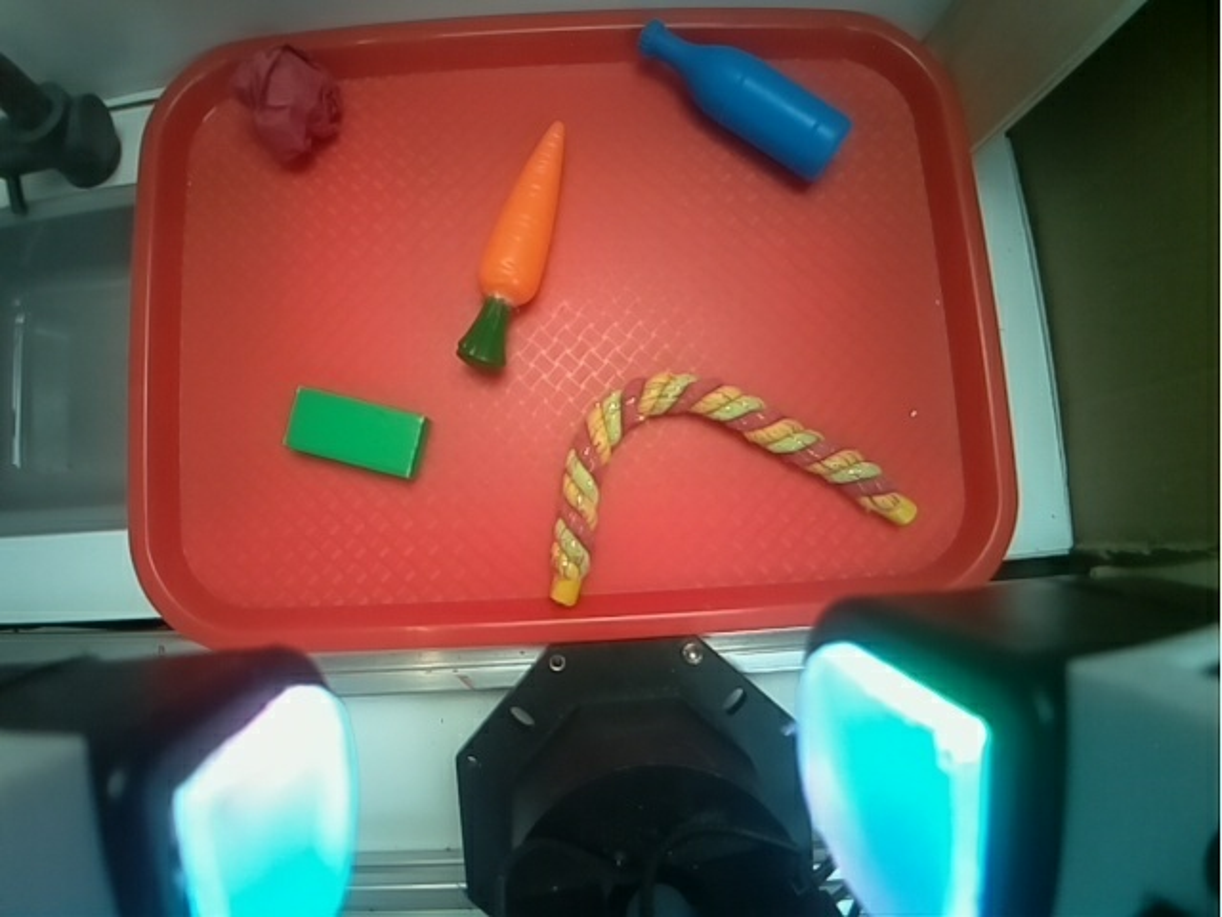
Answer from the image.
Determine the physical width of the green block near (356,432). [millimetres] 30 mm
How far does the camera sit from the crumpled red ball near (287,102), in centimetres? 28.7 cm
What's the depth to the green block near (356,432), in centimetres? 28.8 cm
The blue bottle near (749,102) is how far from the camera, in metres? 0.289 m
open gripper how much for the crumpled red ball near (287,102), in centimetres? 5.3 cm
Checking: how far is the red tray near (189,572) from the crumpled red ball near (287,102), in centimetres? 22.8 cm
